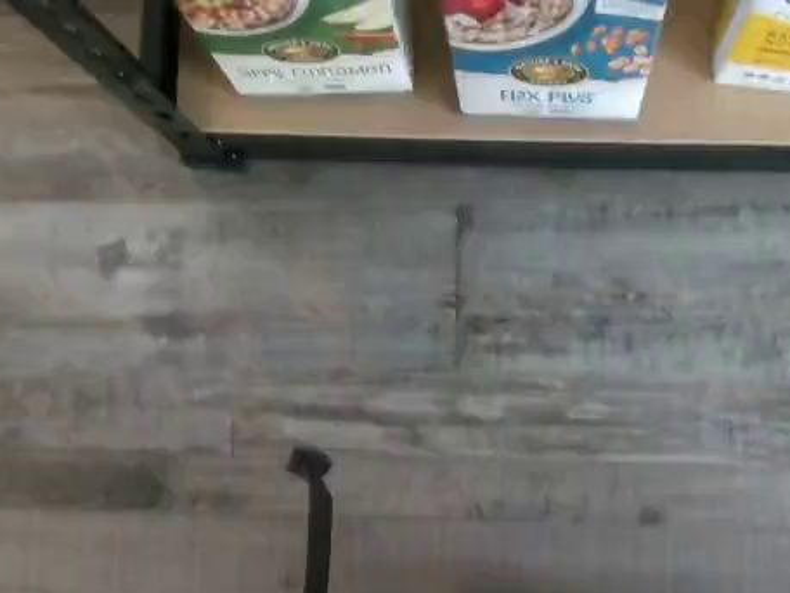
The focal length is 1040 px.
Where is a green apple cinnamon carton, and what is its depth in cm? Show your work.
Location: (276, 47)
Edge pixels: (208, 47), (407, 47)
Apparent size = 407 − 208 = 199 px
Physical size ≈ 12.6 cm
Depth = focal length × physical size / apparent size = 1040 × 12.6 / 199 = 65.8 cm
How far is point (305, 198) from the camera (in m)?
0.839
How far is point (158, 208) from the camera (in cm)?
84.8
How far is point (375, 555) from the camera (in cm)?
82.9
